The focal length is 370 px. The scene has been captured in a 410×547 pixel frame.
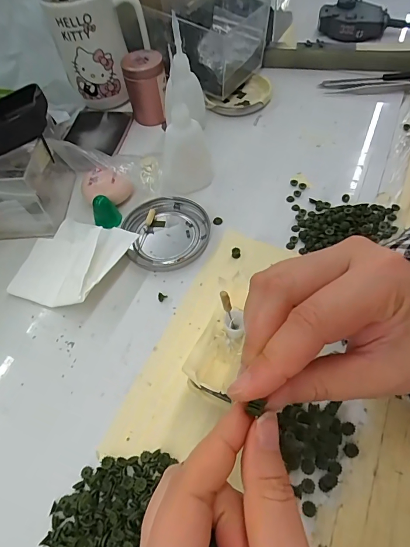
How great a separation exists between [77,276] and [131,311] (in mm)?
50

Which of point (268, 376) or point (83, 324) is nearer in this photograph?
point (268, 376)

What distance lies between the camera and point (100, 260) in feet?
0.975

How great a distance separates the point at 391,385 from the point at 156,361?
0.522 feet

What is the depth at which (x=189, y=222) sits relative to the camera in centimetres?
33.7

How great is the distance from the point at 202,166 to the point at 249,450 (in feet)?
0.858

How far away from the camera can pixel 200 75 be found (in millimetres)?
423

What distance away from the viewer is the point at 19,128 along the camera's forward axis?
30.0 cm

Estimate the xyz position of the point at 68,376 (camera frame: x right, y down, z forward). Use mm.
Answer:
(-99, 75, 266)

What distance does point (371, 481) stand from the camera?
0.215 meters

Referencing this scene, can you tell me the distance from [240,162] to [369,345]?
0.862 ft

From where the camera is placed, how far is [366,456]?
221mm

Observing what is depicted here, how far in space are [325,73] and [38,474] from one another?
50.2cm

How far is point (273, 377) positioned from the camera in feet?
0.473

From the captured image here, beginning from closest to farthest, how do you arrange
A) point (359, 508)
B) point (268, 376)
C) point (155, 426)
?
point (268, 376) < point (359, 508) < point (155, 426)

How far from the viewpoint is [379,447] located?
0.223m

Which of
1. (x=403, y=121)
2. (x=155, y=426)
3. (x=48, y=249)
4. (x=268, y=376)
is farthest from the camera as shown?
(x=403, y=121)

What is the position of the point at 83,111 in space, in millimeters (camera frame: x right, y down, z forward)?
(-149, -198, 448)

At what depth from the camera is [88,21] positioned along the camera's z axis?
0.371 m

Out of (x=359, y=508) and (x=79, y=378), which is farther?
(x=79, y=378)

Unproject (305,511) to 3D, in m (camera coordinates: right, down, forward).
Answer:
(0.057, 0.135, 0.208)

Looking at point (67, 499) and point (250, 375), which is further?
point (67, 499)

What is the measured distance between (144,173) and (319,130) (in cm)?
19.7
